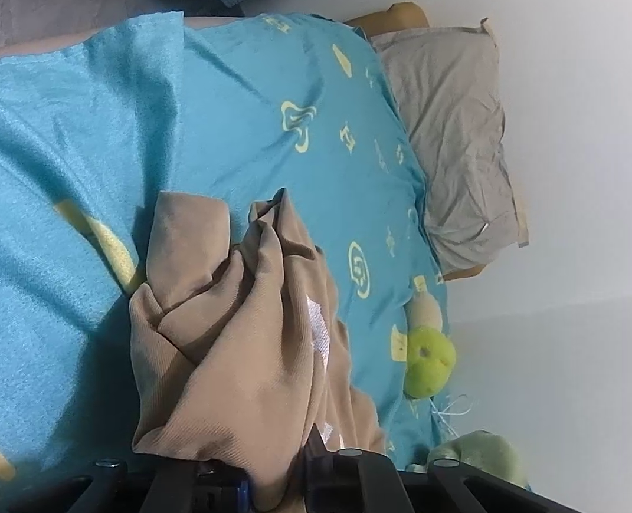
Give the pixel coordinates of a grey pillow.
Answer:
(451, 142)

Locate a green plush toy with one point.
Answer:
(431, 369)

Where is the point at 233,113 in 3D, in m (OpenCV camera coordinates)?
(-0.064, -0.119, 0.343)

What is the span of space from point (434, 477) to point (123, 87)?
24.8 centimetres

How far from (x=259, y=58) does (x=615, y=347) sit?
1397mm

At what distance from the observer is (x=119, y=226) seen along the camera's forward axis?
0.199 metres

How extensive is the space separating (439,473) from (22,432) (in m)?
0.144

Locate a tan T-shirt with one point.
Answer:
[239, 342]

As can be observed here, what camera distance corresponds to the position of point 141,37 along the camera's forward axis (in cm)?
22.4

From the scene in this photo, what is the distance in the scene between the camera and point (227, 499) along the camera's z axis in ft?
0.282

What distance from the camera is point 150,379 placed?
0.407 feet

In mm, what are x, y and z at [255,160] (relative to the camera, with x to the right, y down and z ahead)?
(-48, -79, 352)

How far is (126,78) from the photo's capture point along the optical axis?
22.6cm

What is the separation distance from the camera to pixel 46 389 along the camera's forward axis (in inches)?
5.60

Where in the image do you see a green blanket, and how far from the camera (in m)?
[481, 454], 0.601 m

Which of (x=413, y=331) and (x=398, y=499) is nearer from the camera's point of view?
(x=398, y=499)

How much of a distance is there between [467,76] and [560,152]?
0.465 meters

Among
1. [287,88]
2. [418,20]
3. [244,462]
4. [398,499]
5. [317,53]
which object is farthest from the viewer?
[418,20]

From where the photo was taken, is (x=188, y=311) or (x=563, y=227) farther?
(x=563, y=227)

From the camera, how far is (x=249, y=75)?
1.297 feet

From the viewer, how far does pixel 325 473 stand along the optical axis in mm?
97
